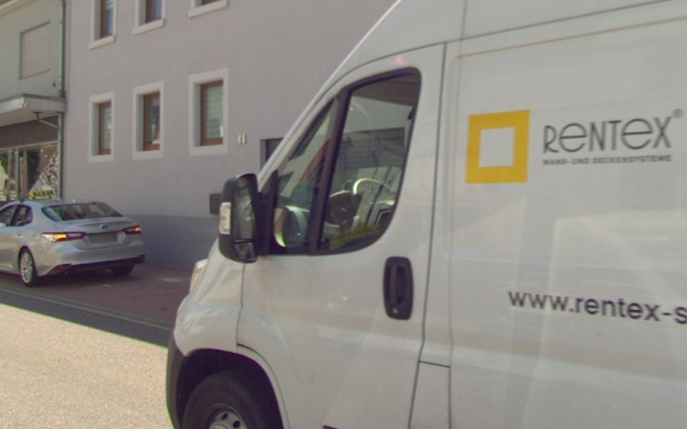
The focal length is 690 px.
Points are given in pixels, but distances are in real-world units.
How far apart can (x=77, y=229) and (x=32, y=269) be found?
3.29ft

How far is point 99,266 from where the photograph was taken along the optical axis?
38.1 feet

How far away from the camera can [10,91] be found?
19.7 metres

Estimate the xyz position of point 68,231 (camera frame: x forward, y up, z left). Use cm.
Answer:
(1127, -24, 444)

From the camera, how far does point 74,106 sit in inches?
668

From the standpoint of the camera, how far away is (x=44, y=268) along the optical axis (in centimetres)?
1128

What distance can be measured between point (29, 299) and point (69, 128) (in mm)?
7387

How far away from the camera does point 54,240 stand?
11.3 metres

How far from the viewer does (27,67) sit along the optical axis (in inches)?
753

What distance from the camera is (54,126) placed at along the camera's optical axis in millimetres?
17926

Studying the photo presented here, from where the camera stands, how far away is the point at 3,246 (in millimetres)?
12342

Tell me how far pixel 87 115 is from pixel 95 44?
164 centimetres

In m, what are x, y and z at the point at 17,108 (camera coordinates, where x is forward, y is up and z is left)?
(16.77, 2.51, 7.88)

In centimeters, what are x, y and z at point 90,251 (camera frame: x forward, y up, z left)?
(1160, -58, 419)

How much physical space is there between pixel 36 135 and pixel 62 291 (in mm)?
8796

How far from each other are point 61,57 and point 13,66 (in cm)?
319

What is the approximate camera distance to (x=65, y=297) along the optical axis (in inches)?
428

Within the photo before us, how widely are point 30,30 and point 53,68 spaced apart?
1.85 meters
